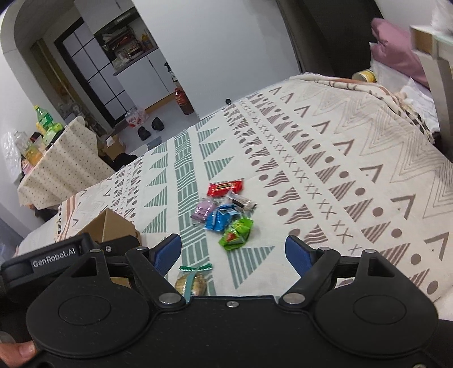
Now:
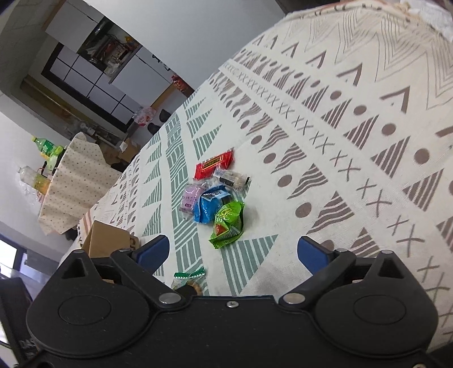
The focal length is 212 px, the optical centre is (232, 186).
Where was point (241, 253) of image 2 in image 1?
[244, 256]
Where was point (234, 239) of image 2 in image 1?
[239, 246]
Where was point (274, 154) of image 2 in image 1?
[276, 191]
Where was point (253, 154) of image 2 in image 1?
[260, 187]
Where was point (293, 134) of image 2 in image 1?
[293, 180]
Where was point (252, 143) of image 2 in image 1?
[259, 179]
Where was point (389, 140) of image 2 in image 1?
[358, 198]
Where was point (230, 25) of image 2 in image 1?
[244, 58]
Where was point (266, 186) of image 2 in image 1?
[268, 213]
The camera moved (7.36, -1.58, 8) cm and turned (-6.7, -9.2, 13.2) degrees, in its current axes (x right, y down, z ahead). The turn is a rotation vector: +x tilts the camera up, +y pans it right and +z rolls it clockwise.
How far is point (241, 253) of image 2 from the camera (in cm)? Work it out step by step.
Match in image 1: (244, 256)
Lens distortion: small
With the camera's turn undone = (244, 256) rotated by (6.7, 9.2, -13.2) degrees = (291, 223)
Parallax in x = 291 − 241 = 50 px
Pixels from centre = 291 − 232 = 59 px
Depth = (focal length × move right − pixels from centre × move ahead) / parallax = (212 × 7.36 − 59 × 8) / 50 = (1560.32 − 472) / 50 = 1088.32 / 50 = 21.8 cm
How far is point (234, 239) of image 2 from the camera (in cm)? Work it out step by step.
Match in image 1: (239, 246)
Lens distortion: small
With the camera's turn undone = (239, 246) rotated by (6.7, 9.2, -13.2) degrees = (283, 214)
Parallax in x = 283 − 234 = 49 px
Pixels from centre = 283 − 232 = 51 px
Depth = (focal length × move right − pixels from centre × move ahead) / parallax = (212 × 7.36 − 51 × 8) / 49 = (1560.32 − 408) / 49 = 1152.32 / 49 = 23.5 cm
